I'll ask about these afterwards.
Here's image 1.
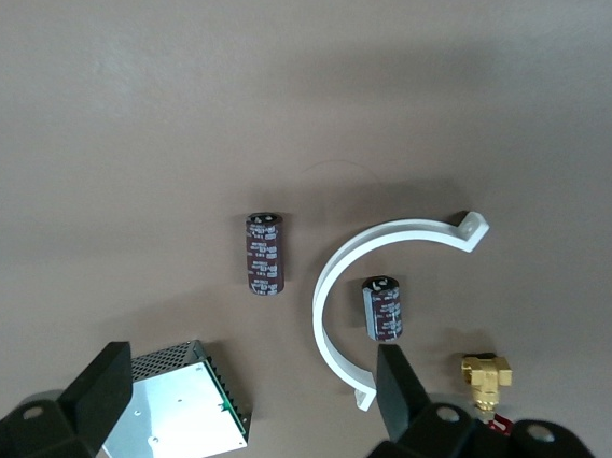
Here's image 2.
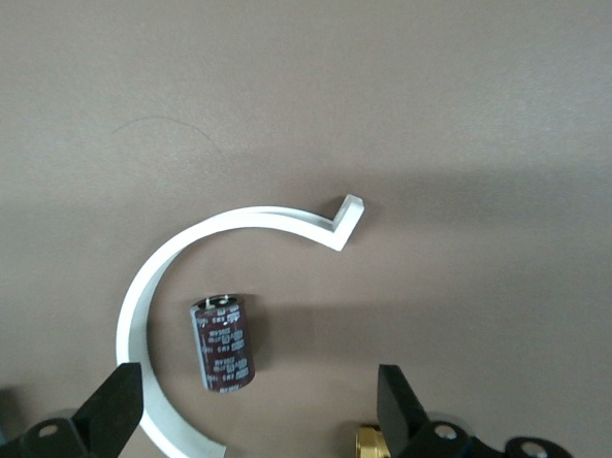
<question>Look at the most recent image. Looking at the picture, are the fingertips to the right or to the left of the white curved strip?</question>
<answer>right</answer>
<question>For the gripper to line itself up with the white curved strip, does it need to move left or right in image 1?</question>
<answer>right</answer>
